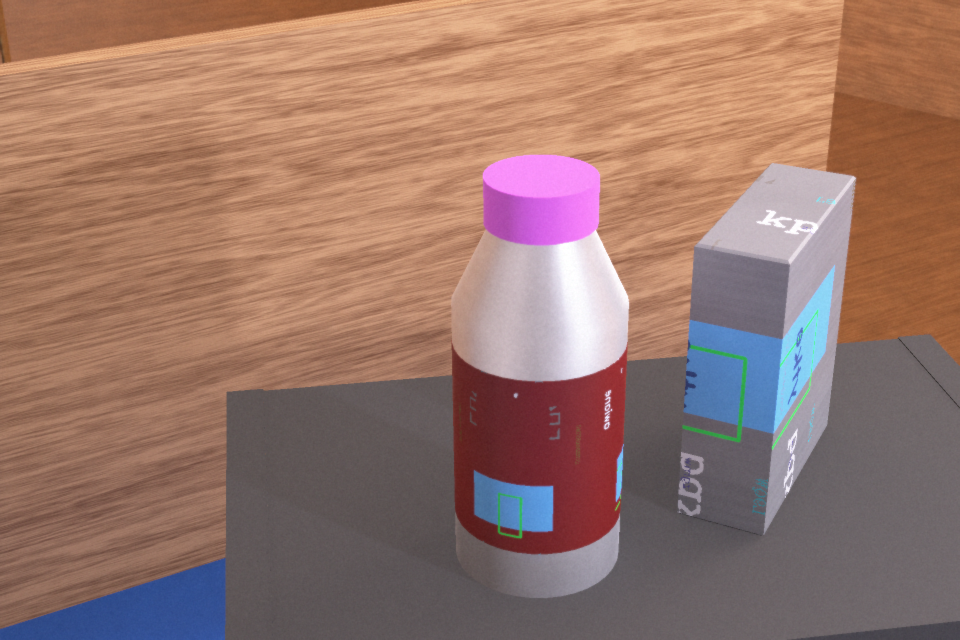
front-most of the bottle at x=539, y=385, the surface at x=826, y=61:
the bottle at x=539, y=385
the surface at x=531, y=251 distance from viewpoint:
368 mm
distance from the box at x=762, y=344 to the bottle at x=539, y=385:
70 mm
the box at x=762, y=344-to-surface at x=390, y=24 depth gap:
401 mm
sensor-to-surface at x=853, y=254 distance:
2794 mm
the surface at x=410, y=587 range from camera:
410 mm
